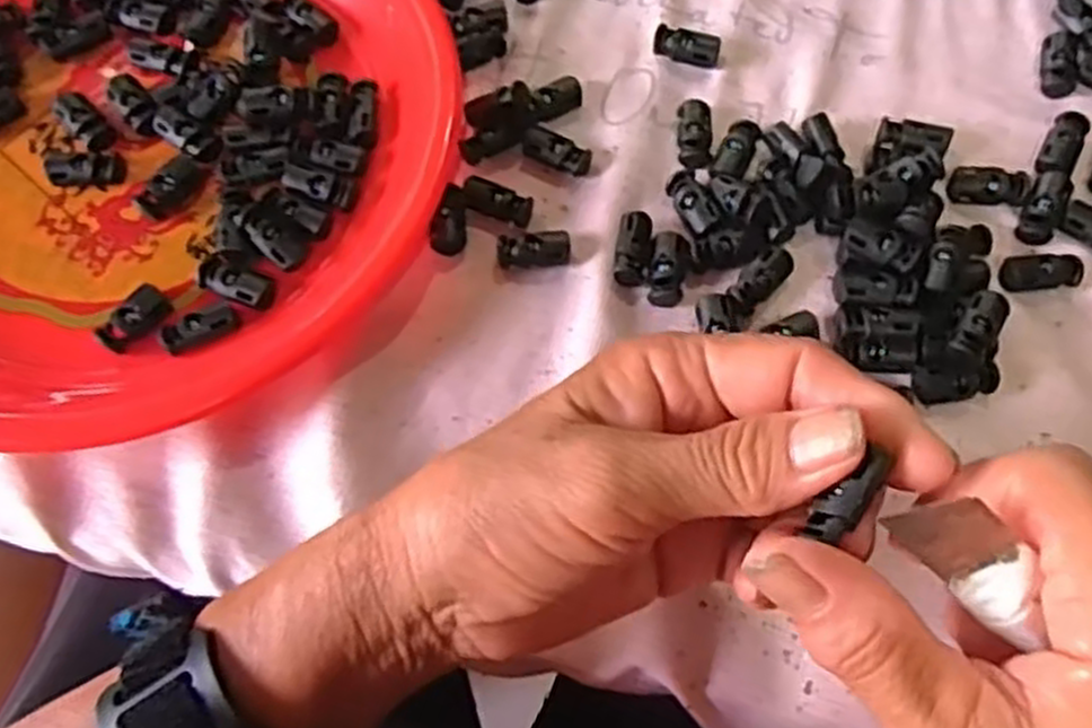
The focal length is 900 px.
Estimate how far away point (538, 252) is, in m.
0.33
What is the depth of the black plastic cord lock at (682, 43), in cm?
36.9
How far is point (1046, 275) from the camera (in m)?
0.33
